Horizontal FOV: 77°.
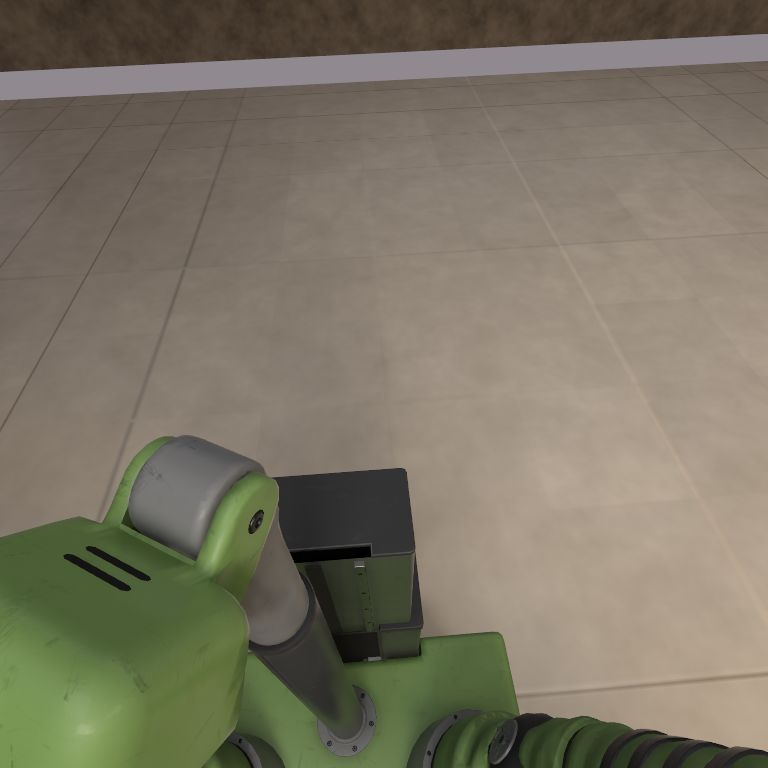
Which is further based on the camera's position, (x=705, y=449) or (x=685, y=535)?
(x=705, y=449)

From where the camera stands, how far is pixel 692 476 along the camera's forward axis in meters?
1.97

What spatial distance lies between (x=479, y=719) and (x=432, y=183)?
3.64 meters

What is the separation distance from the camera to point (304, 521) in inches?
19.71

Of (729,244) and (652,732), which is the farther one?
(729,244)

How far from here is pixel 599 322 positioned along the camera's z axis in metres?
2.60

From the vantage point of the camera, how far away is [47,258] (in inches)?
123.14

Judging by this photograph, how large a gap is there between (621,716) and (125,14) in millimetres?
7495

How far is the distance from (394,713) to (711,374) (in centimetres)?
231.7

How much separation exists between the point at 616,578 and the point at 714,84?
556.2 cm

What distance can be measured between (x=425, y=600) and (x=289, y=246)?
235.2cm

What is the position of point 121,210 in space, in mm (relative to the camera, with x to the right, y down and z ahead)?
(-1927, -1274, 3514)

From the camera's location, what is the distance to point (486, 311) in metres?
2.68

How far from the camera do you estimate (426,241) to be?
3.15 m

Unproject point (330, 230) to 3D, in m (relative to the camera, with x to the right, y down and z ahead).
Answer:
(-0.365, -1.048, 3.267)

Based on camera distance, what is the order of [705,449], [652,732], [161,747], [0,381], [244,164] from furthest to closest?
1. [244,164]
2. [0,381]
3. [705,449]
4. [652,732]
5. [161,747]

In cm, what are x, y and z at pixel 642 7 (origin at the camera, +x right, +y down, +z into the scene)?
(309.1, -450.2, 572.2)

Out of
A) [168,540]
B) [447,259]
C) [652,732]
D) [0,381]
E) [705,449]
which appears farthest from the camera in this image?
[447,259]

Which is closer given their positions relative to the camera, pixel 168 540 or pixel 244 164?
pixel 168 540

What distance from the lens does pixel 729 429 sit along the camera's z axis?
2120mm

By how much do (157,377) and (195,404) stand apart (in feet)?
0.98

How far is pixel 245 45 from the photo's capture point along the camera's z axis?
572.7cm

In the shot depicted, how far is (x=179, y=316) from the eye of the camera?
2.71 metres
